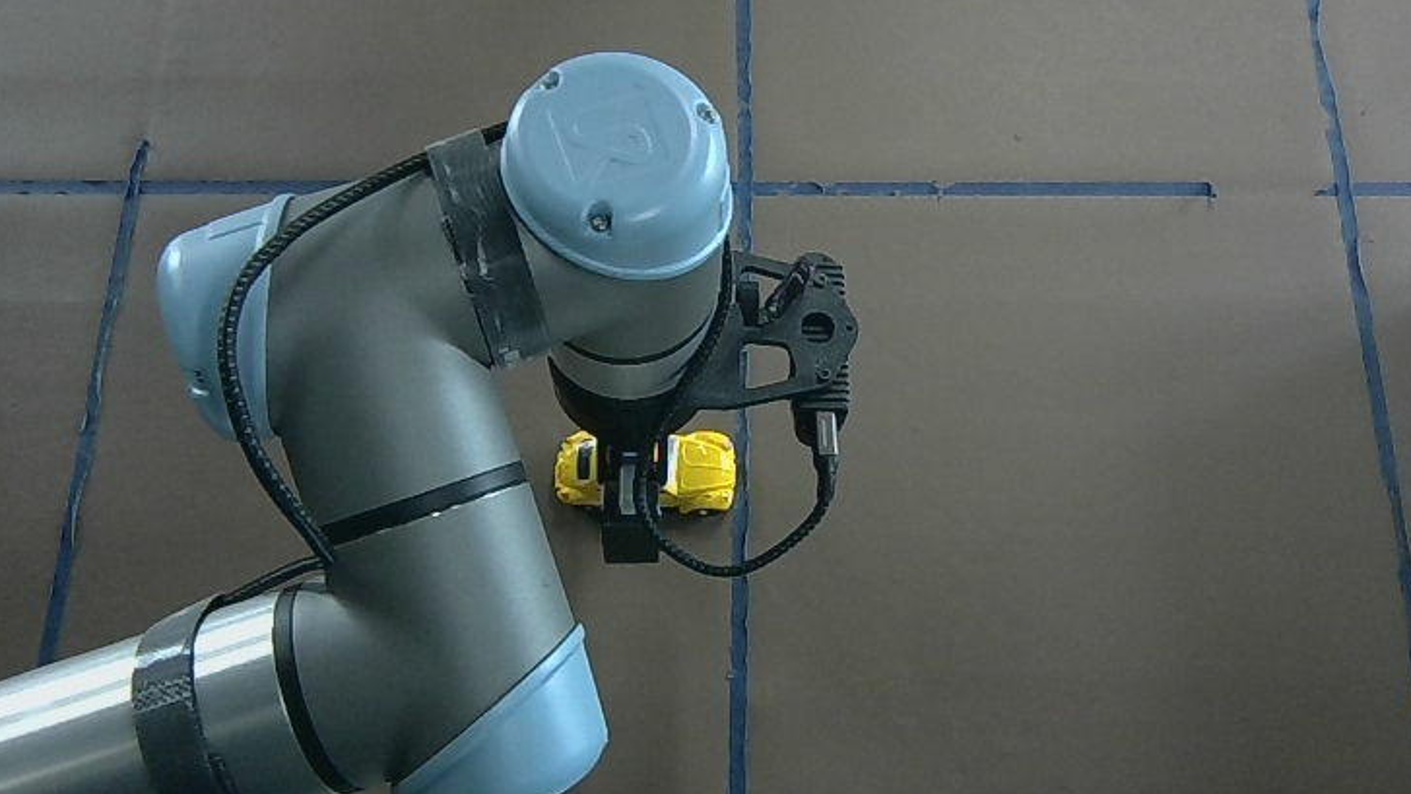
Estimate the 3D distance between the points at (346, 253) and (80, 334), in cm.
51.0
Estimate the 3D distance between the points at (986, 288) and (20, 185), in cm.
63.8
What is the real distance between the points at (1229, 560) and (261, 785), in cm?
57.9
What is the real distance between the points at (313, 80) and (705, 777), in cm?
53.3
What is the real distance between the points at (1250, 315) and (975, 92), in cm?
23.5
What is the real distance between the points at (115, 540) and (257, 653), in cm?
43.2
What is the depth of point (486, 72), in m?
0.93
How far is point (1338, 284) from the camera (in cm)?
87.8
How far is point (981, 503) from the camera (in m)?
0.83
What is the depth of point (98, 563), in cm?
80.3
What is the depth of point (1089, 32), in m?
0.94
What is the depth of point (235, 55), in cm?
93.1
